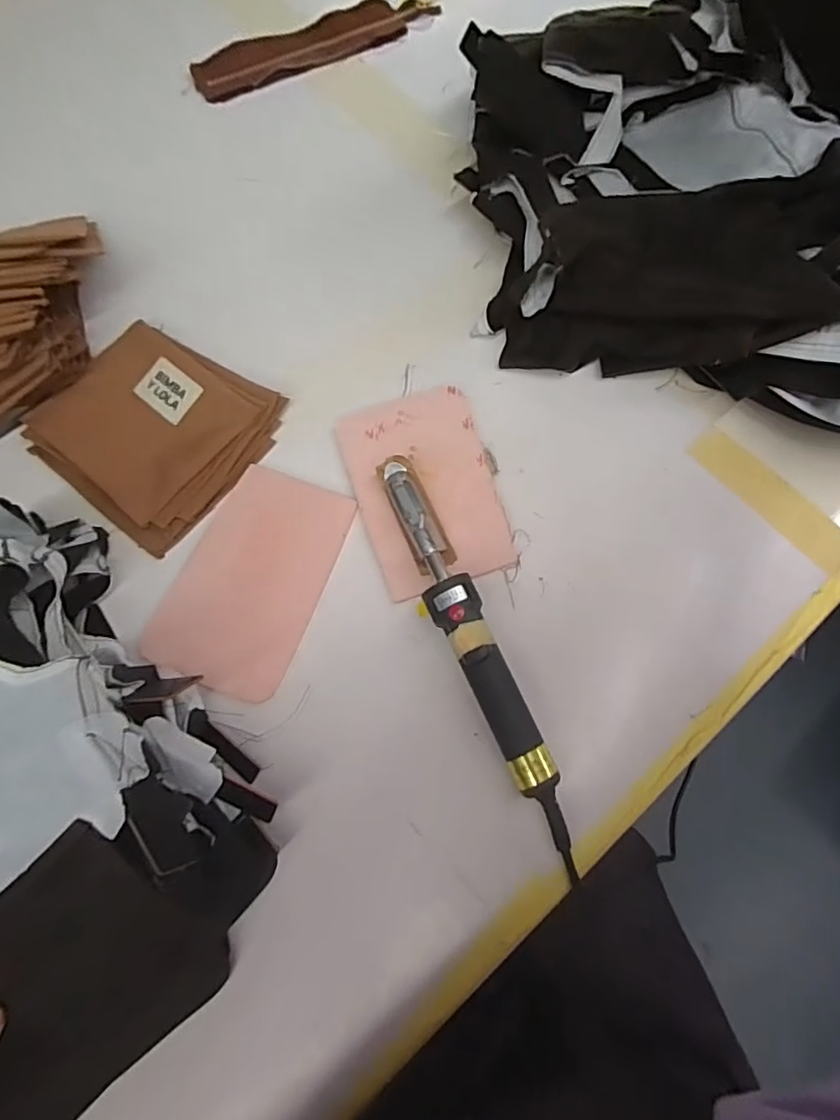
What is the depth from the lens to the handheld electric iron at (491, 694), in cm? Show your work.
Edges: (379, 475), (580, 878)
Physical size parallel to the image plane ≈ 32.8 cm
Apparent size = √((580 − 379)² + (878 − 475)²) = 450 px
Focal length ≈ 550 px
Distance = focal length × physical size / apparent size = 550 × 32.8 / 450 = 40.1 cm
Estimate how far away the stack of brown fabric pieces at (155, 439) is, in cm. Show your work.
Edges: (275, 391), (140, 546)
Physical size parallel to the image plane ≈ 17.9 cm
Apparent size = √((275 − 140)² + (546 − 391)²) = 206 px
Distance = focal length × physical size / apparent size = 550 × 17.9 / 206 = 47.8 cm
